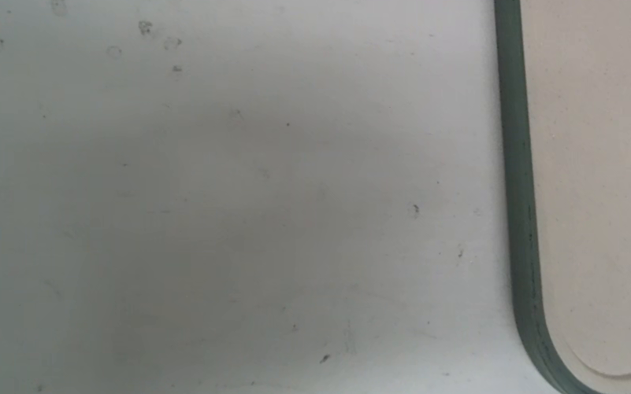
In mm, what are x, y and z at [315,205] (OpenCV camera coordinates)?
(1, 2, 163)

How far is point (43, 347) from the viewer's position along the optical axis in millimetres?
154

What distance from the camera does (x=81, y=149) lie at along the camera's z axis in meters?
0.156

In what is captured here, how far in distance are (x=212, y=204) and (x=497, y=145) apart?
9.1 centimetres

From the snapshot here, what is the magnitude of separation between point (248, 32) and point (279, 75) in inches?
0.58

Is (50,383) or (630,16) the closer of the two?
(50,383)

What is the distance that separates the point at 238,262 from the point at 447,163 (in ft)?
0.227

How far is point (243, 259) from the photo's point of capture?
6.31 inches

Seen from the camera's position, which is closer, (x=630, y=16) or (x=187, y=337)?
(x=187, y=337)

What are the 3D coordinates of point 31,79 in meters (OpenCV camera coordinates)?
(-0.071, -0.030, 0.155)

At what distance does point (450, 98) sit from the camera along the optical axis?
17.0cm

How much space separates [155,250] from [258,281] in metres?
0.028

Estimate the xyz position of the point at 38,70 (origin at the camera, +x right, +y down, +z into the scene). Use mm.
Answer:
(-70, -32, 156)

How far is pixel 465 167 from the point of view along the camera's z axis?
17.0 centimetres

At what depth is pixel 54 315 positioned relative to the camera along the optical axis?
6.07 inches

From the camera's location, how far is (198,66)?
0.161m

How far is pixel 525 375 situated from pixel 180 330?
10.7 centimetres

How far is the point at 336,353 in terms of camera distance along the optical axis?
163 mm

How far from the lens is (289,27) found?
16.4 cm
